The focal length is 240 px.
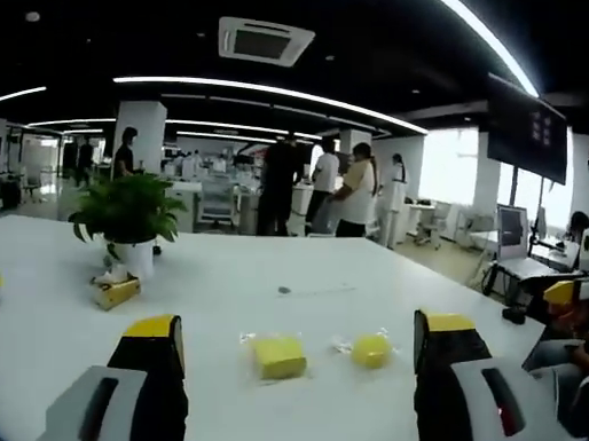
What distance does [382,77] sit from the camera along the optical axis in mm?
3128

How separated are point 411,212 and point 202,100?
5405 millimetres

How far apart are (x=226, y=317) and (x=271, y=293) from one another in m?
0.182

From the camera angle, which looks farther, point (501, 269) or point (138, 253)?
point (501, 269)

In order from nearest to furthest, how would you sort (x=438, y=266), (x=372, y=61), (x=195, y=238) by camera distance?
(x=195, y=238) < (x=372, y=61) < (x=438, y=266)

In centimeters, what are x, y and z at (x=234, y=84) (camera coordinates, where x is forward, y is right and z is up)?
(371.9, -107.8, 239.2)

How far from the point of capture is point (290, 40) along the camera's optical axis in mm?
2017

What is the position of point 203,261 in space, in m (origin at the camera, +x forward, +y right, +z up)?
(0.844, -0.334, -0.155)

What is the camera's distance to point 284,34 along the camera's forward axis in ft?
6.230

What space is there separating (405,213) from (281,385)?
4.468m

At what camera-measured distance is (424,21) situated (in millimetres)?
1499

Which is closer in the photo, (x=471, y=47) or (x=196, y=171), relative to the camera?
(x=471, y=47)

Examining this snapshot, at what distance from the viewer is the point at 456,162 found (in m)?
4.562

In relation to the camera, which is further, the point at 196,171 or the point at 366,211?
the point at 196,171

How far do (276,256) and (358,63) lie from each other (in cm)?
309.7

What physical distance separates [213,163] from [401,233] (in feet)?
14.438

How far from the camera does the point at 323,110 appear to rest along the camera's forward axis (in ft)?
18.464

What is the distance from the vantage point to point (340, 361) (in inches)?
16.74

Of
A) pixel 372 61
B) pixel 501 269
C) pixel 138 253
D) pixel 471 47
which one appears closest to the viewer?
pixel 138 253

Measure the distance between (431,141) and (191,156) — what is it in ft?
19.605

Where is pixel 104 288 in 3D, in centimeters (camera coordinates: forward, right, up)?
(42.5, -44.3, -16.8)

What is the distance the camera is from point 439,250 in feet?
13.376

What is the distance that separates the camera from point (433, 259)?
3.529m
